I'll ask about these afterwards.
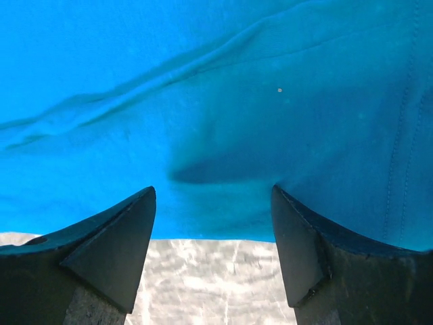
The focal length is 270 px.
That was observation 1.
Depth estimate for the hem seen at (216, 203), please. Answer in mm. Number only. 161
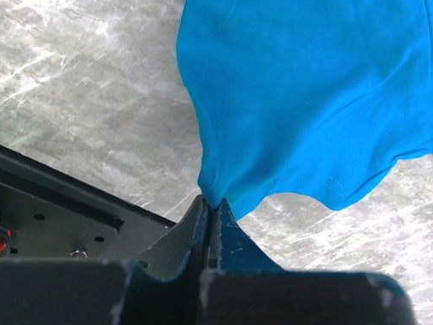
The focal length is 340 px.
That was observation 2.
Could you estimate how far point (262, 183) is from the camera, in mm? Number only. 197
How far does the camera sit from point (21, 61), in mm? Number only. 158
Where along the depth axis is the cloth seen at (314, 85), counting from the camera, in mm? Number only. 179
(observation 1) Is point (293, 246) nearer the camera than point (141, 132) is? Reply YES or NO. YES.
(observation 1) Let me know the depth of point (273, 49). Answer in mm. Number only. 117
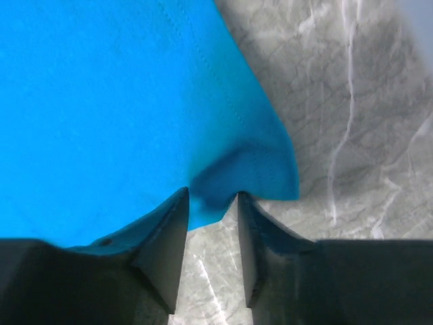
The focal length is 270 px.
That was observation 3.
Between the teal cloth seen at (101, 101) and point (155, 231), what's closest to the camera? point (155, 231)
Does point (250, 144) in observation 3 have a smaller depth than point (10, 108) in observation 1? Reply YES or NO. YES.
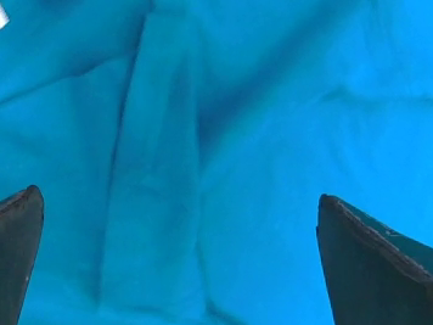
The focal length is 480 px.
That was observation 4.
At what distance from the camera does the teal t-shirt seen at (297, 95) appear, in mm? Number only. 279
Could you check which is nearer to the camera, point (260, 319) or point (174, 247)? point (174, 247)
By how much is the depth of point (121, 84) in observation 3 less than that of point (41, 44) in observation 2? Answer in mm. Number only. 22
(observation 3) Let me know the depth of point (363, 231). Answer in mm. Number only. 145
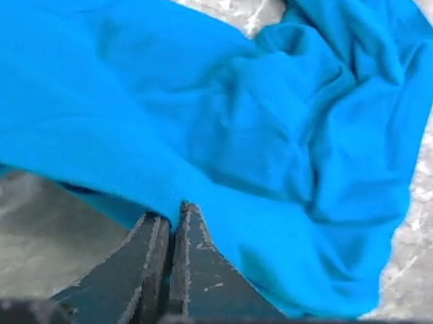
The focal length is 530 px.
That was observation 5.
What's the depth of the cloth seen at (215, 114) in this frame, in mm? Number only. 311
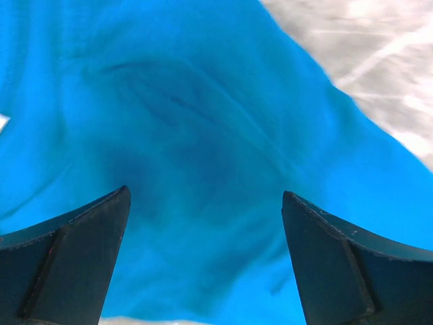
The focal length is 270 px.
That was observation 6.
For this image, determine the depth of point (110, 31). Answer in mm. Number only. 120
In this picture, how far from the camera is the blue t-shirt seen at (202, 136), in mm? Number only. 156
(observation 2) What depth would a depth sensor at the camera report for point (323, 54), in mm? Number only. 172
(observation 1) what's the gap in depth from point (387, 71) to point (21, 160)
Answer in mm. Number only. 75
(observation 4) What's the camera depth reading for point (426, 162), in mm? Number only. 346
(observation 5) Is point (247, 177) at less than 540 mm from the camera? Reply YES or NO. YES.
